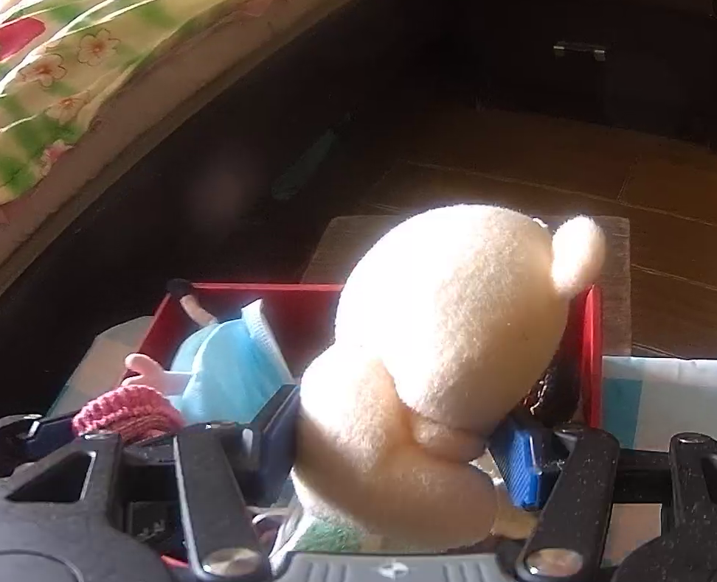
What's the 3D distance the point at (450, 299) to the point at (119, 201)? 54.5 cm
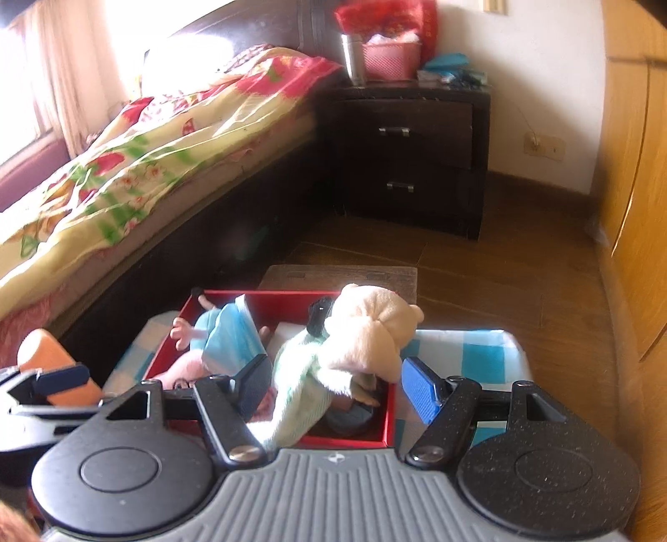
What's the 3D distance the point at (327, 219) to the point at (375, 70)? 58.5 cm
